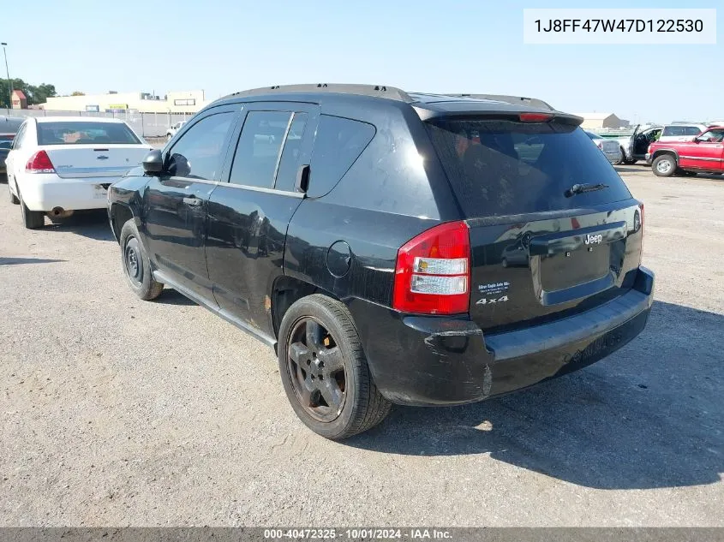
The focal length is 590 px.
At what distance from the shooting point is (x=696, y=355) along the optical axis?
4344mm

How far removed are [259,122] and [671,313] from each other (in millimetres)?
3951

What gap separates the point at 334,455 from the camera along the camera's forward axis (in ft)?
10.2

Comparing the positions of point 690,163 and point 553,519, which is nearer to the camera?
point 553,519

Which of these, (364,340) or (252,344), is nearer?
(364,340)

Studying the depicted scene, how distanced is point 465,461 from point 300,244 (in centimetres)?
142

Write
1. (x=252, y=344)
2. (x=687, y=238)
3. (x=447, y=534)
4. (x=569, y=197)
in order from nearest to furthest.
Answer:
(x=447, y=534), (x=569, y=197), (x=252, y=344), (x=687, y=238)

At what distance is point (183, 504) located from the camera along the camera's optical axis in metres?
2.68

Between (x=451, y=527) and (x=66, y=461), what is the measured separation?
1953mm

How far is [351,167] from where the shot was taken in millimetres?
3031

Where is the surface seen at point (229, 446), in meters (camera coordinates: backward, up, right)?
(-3.16, -0.94, -0.71)

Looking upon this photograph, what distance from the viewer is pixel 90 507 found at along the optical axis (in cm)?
267

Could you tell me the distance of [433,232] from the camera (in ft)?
8.45

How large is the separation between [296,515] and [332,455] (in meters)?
0.50

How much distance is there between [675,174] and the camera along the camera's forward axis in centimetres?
2144

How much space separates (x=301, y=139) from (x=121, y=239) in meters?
3.12

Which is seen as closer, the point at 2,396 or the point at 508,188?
the point at 508,188

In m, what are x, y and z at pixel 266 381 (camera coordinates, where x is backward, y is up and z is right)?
(-3.92, -0.74, -0.63)

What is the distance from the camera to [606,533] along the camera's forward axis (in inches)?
98.7

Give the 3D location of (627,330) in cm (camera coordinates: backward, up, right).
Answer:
(-328, -33, 148)

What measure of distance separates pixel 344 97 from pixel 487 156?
2.96 feet

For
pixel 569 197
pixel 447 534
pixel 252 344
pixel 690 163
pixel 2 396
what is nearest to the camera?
pixel 447 534

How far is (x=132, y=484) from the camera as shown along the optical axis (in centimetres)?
283
